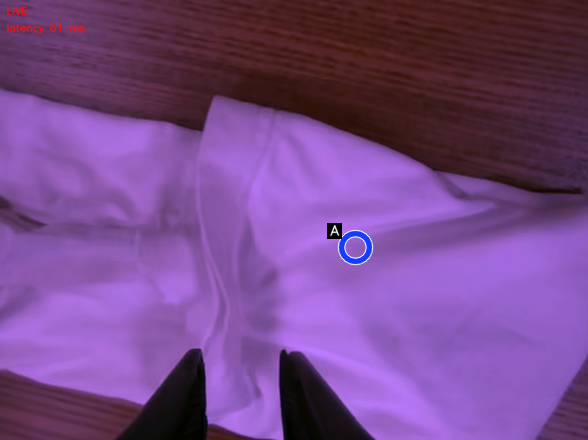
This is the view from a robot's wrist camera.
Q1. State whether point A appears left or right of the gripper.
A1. Right

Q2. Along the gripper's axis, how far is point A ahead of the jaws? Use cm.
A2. 8.4 cm

